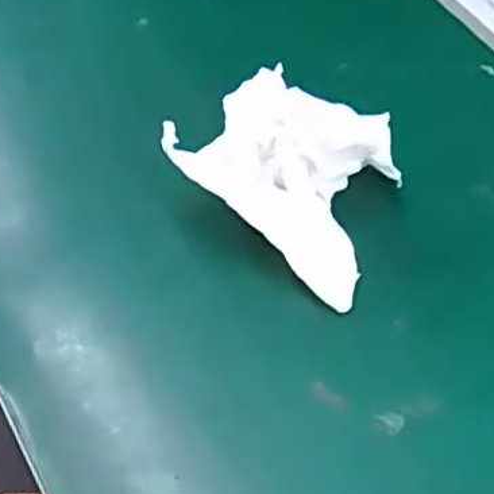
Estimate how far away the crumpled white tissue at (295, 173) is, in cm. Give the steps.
Edges: (163, 122), (354, 300)
Actual size ≈ 11.4 cm
Size in pixels = sqrt((354 - 163)^2 + (300 - 122)^2) = 261 px
Focal length ≈ 790 px
Depth = focal length * actual size / size in pixels = 790 * 11.4 / 261 = 34.5 cm
